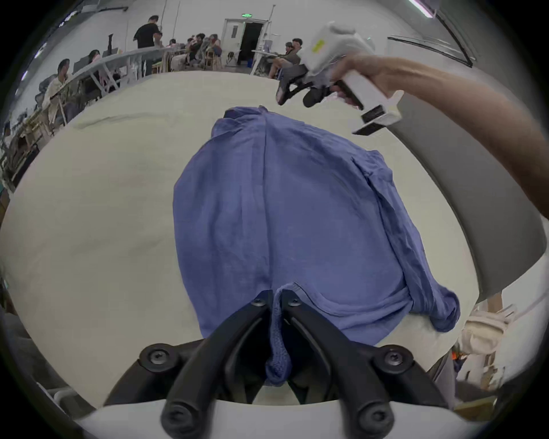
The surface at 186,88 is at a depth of 16.5 in.
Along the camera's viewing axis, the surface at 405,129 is 33.1 in out.
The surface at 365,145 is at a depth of 17.9 in.
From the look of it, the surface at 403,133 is 34.2 in from the camera.
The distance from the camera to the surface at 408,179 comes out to 17.0 in.
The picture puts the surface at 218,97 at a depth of 15.4 in.
